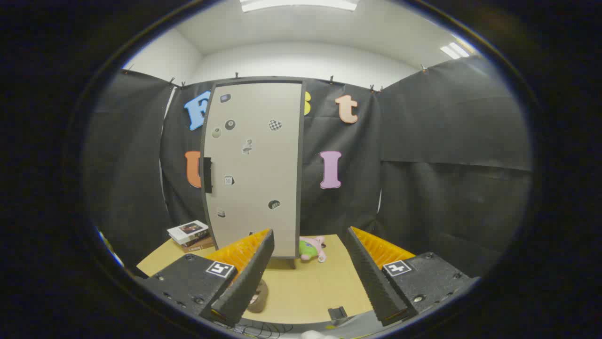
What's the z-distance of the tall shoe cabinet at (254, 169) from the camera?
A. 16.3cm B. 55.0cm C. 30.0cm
B.
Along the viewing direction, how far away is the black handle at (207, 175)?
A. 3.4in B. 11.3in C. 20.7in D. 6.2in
C.
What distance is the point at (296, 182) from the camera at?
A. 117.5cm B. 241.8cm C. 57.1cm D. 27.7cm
C.
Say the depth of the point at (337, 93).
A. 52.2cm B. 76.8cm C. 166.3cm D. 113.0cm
D.
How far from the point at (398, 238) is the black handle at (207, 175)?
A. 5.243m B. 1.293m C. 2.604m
B.
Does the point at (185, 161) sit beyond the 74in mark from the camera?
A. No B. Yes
A.
